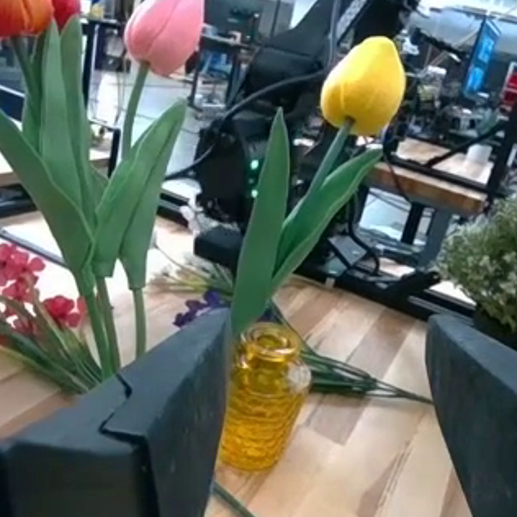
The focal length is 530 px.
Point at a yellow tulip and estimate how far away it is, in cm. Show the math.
Location: (362, 90)
Endpoints: (332, 124), (399, 57)
Size in the image = √((399 - 332)² + (124 - 57)²) = 95 px
Physical size ≈ 4.0 cm
Depth = focal length × physical size / size in the image = 530 × 4.0 / 95 = 22.3 cm
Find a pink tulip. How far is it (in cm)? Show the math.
Location: (162, 30)
Endpoints: (142, 2), (195, 48)
Size in the image = √((195 - 142)² + (48 - 2)²) = 70 px
Physical size ≈ 3.1 cm
Depth = focal length × physical size / size in the image = 530 × 3.1 / 70 = 23.5 cm
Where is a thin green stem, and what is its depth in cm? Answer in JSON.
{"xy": [144, 66], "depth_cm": 24.8}
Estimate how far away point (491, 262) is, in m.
0.53
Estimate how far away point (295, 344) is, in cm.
40.0
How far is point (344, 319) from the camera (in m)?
0.67
